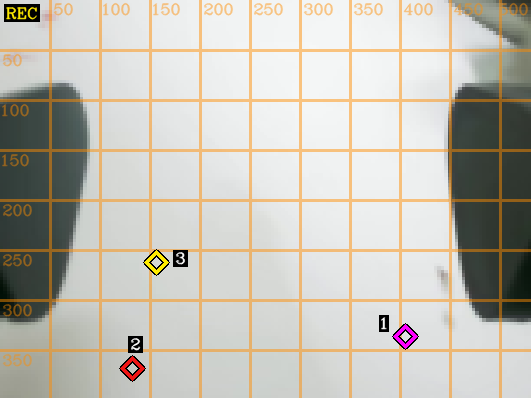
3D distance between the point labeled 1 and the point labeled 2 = 10.8 cm
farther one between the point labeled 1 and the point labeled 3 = the point labeled 3
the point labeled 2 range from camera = 22.9 cm
